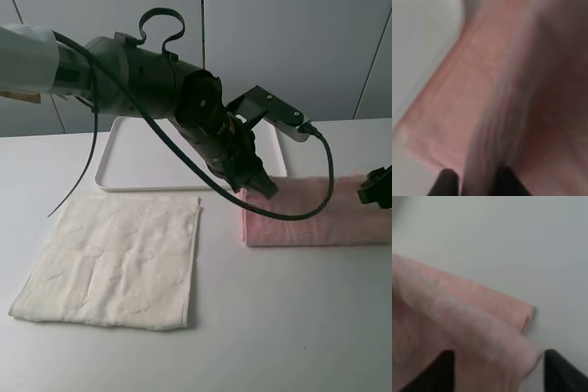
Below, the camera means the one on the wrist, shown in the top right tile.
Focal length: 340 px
(1) How far is pixel (420,131) away from pixel (558,195), in inches?
Solution: 3.4 in.
(2) Distance, pixel (580,111) to pixel (520,12), in inches?
Solution: 2.7 in.
(3) If I'm looking through this camera, how far away is pixel (580,111), in inches?
Solution: 8.0 in.
(4) camera to pixel (508,50) distance pls
I need it in inches.
Solution: 8.3 in.
